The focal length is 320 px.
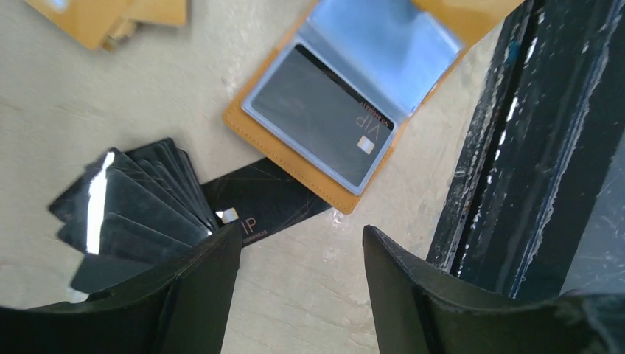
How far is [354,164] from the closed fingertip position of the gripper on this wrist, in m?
0.075

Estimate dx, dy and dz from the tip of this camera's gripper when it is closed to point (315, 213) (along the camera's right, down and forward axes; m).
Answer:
(0.007, 0.000, 0.086)

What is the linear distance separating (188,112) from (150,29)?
0.172ft

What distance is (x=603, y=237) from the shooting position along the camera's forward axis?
0.286m

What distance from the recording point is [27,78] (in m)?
0.182

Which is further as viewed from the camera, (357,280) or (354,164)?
(357,280)

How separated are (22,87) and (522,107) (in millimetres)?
340

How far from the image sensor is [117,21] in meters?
0.169

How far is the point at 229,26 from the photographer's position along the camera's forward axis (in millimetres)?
198

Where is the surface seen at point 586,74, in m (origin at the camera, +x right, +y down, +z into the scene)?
(0.214, -0.084, 0.250)

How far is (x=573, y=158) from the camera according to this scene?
262 millimetres

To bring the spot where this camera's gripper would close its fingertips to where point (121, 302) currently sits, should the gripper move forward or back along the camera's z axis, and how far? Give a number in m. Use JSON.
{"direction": "back", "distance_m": 0.085}

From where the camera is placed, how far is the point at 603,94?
25.5cm

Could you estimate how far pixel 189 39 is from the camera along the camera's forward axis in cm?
19.5

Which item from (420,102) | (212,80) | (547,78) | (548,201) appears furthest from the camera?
(548,201)

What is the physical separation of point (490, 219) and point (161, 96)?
266 millimetres

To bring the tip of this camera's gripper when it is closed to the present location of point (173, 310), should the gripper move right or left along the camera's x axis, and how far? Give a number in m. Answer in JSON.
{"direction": "left", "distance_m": 0.025}

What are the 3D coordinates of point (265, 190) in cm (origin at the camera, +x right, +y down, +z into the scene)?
(-3.6, 0.8, 22.3)

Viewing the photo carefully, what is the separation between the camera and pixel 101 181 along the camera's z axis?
18.3 cm

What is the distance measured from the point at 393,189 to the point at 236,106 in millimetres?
131

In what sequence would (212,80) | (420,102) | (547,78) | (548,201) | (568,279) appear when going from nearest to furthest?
1. (212,80)
2. (420,102)
3. (547,78)
4. (548,201)
5. (568,279)

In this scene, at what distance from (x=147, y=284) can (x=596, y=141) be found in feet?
1.107

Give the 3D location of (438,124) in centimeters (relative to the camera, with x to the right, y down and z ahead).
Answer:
(9.2, -4.2, 24.1)

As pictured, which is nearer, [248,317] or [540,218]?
[248,317]

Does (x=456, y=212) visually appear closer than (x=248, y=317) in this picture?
No

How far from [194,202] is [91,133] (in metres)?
0.076

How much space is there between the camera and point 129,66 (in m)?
0.191
